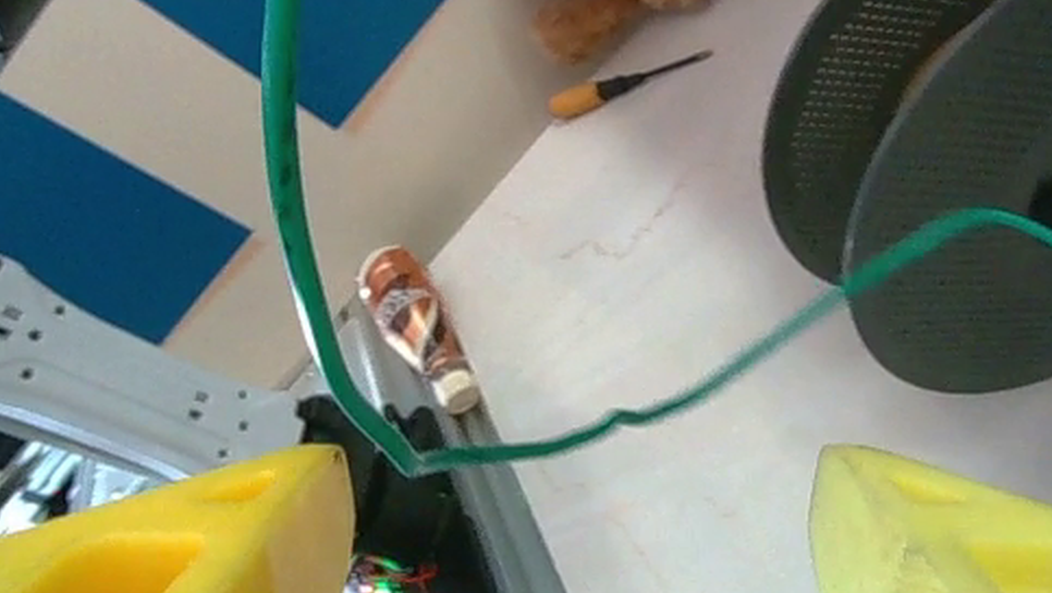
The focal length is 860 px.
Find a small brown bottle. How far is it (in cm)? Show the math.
Position in the image: (412, 323)
Edge pixels: (391, 348), (446, 318)
Apparent size = sqrt((446 - 391)^2 + (348 - 318)^2) = 63 px
Actual size ≈ 5.1 cm
Distance = focal length * actual size / apparent size = 860 * 5.1 / 63 = 69.6 cm
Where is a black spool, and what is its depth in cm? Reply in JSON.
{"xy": [1011, 203], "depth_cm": 29.3}
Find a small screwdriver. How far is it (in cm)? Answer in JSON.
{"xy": [630, 83], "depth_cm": 71.6}
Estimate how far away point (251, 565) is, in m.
0.068
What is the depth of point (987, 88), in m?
0.261
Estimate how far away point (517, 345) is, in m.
0.648
